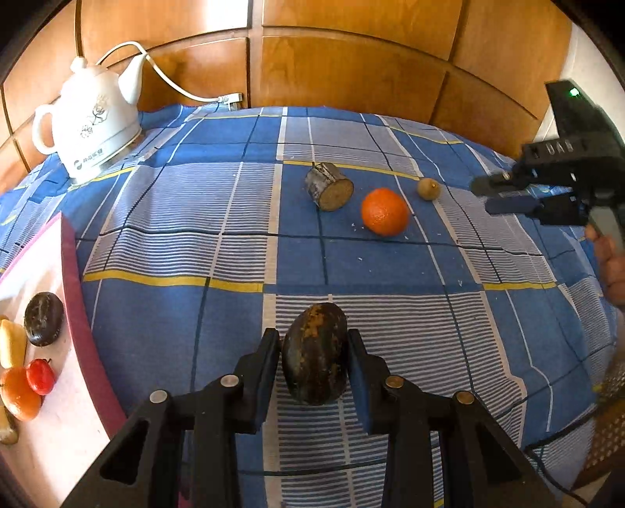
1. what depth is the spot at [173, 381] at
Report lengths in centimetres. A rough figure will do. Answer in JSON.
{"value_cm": 11}
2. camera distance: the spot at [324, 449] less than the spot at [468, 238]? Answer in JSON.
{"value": true}
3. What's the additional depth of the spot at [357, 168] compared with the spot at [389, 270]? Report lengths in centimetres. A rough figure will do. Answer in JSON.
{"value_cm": 8}
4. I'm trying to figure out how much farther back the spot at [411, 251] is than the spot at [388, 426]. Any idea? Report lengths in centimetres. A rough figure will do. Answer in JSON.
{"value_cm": 12}
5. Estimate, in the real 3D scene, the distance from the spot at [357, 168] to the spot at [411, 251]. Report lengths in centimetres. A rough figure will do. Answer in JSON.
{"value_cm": 12}
